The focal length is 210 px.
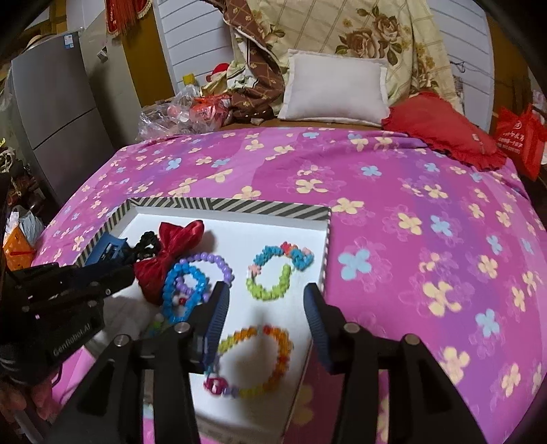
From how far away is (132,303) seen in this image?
0.558ft

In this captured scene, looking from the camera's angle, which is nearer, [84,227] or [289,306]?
[289,306]

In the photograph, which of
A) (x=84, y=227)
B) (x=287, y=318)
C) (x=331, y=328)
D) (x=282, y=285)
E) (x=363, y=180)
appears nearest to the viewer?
(x=331, y=328)

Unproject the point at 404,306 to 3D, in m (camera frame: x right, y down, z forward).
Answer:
(0.132, 0.068, 0.155)

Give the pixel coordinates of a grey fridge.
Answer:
[58,113]

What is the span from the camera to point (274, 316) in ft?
0.574

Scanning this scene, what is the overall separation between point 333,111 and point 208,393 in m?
0.781

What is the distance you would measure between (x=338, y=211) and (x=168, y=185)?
33.0 centimetres

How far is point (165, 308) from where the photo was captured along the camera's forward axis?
7.17 inches

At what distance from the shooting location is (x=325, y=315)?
8.6cm

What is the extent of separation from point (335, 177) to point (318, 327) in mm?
279

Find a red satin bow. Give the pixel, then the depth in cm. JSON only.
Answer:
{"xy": [171, 254], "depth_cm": 22.1}

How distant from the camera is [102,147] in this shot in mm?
1015

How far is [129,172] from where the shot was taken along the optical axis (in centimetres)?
51.5

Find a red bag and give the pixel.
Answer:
(521, 137)

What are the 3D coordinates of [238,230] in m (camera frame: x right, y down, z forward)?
(-0.032, -0.004, 0.257)

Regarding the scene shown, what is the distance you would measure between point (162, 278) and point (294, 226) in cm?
16.0

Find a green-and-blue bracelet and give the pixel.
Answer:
[279,270]

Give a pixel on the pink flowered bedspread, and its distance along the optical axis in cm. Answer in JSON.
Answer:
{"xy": [427, 212], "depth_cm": 22.9}

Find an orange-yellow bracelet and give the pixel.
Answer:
(256,362)

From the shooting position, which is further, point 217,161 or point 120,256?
point 217,161

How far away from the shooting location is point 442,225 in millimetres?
207

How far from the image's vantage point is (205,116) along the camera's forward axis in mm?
708
